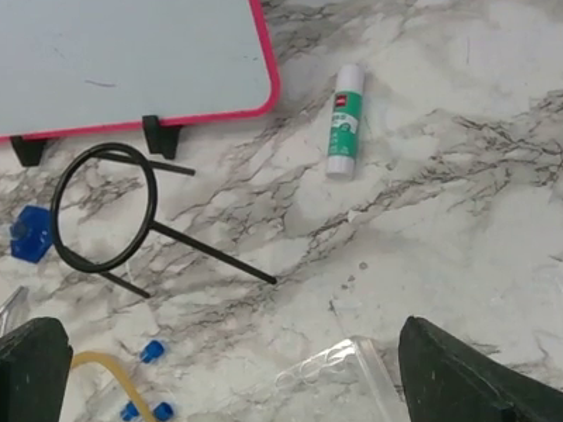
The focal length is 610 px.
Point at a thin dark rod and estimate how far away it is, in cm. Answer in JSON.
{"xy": [242, 266], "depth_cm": 43.3}
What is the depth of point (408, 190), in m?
0.414
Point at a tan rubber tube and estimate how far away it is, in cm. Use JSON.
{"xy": [89, 357], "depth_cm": 49.9}
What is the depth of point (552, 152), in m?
0.377
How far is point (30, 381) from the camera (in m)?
0.124
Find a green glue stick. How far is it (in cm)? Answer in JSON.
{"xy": [351, 79], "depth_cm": 43.0}
